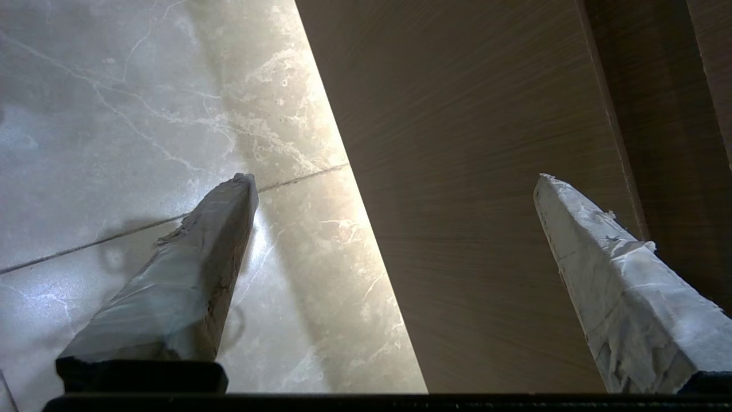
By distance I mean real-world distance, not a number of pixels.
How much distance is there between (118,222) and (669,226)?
0.556 m

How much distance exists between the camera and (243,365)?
0.526 m

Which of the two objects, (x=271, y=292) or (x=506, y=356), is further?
(x=271, y=292)

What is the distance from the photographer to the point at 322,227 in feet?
1.945

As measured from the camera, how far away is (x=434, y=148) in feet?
0.890

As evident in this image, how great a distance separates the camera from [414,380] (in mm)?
644

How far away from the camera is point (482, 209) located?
250mm

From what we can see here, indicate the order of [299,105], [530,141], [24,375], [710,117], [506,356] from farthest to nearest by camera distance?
[299,105] → [24,375] → [506,356] → [530,141] → [710,117]

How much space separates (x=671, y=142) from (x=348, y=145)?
282 mm

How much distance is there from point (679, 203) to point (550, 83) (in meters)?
0.077

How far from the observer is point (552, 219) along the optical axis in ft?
0.379

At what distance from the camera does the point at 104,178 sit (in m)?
0.474

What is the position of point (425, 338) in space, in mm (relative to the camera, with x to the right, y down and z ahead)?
(59, 134, 375)

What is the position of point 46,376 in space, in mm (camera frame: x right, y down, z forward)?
(-383, 201, 435)

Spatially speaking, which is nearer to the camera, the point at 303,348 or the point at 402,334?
the point at 303,348

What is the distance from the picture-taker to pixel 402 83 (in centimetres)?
27.9

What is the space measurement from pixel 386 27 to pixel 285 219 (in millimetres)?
359

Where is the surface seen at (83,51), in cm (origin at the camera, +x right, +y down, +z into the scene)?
(-36.9, -20.2, 47.6)

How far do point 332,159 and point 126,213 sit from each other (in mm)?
301

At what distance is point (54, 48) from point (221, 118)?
8.25 inches

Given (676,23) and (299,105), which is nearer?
(676,23)

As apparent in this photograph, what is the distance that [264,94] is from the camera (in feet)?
1.870

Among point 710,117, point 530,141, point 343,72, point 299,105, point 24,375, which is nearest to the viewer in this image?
point 710,117
